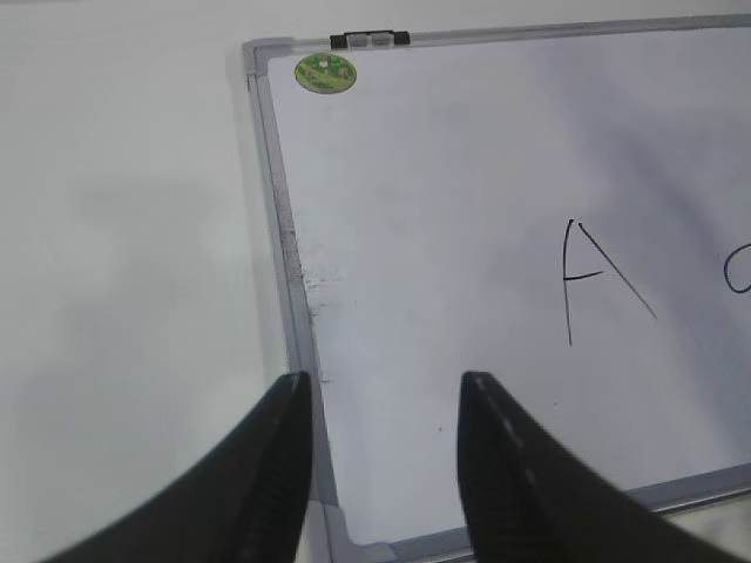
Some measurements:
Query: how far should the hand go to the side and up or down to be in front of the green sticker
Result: left 0.05 m, then up 0.05 m
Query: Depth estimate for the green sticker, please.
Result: 0.51 m
